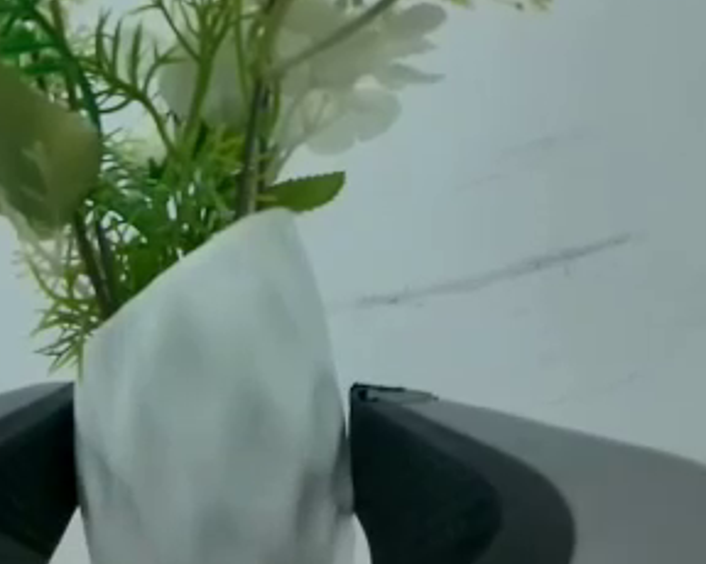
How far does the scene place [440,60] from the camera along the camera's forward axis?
0.442 m

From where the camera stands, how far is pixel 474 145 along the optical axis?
1.442 ft

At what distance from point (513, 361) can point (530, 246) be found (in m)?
0.126

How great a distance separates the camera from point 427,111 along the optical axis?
0.448 meters

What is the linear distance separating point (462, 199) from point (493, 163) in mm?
58

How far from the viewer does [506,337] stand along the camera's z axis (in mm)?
436

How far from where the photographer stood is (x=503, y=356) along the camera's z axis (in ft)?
1.433

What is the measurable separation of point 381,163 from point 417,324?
0.651 ft

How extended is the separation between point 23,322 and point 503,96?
98.3 cm

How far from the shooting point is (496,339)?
0.438 m

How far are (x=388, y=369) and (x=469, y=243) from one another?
17.0cm

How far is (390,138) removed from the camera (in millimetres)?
457

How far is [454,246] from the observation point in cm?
44.7

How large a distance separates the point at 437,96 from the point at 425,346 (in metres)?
0.300

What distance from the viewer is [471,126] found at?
43.9 cm

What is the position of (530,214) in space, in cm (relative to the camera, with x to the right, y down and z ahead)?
(20.5, -6.9, 43.0)

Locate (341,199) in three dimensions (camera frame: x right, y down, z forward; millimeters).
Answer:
(-11, -103, 470)

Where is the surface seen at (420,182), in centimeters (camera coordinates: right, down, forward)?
(8.4, -11.6, 45.2)
